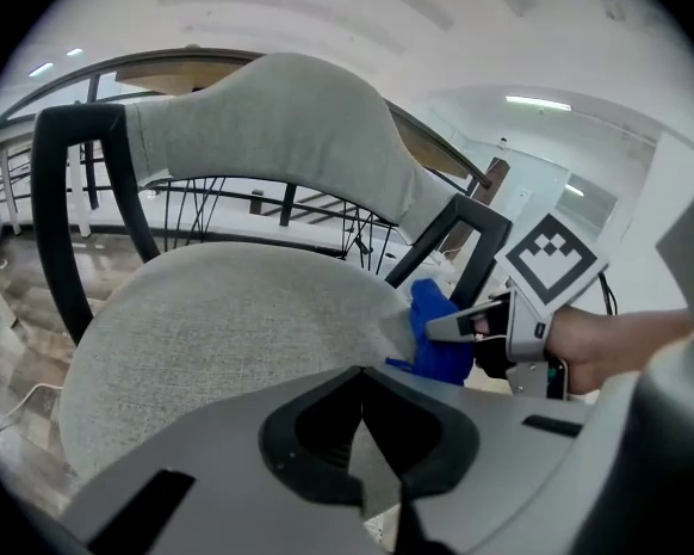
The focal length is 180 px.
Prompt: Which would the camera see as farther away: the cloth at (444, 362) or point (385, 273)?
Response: Between point (385, 273) and the cloth at (444, 362), the one that lies farther from the camera is point (385, 273).

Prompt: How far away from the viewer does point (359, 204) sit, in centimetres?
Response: The camera is separated from point (359, 204) by 36.0 cm.

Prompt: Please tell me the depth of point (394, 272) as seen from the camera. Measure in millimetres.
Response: Point (394, 272) sits 363 mm from the camera.

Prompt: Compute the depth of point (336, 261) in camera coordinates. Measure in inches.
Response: The camera is separated from point (336, 261) by 12.9 in.

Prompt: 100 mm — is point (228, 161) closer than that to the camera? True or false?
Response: False

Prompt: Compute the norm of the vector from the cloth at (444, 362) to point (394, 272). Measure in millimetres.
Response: A straight line from the cloth at (444, 362) to point (394, 272) would be 220 mm long.

